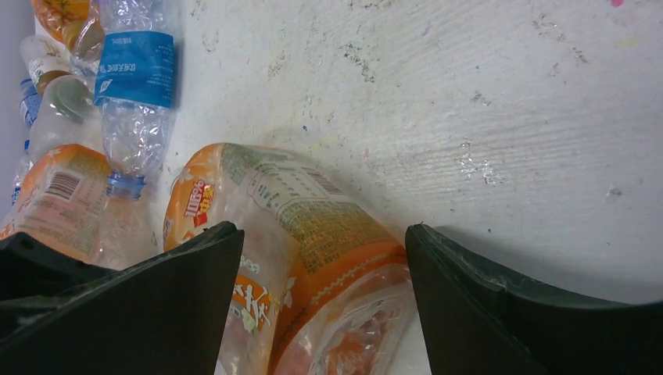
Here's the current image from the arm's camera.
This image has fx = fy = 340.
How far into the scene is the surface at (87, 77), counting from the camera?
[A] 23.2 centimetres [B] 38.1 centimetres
B

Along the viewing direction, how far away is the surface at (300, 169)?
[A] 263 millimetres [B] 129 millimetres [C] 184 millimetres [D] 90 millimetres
C

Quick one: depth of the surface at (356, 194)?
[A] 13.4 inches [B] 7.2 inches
B

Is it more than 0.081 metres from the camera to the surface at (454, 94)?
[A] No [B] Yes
B

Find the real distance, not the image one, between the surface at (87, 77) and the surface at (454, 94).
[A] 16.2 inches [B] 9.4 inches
A

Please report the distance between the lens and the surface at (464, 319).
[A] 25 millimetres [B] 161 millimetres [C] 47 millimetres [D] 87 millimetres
D

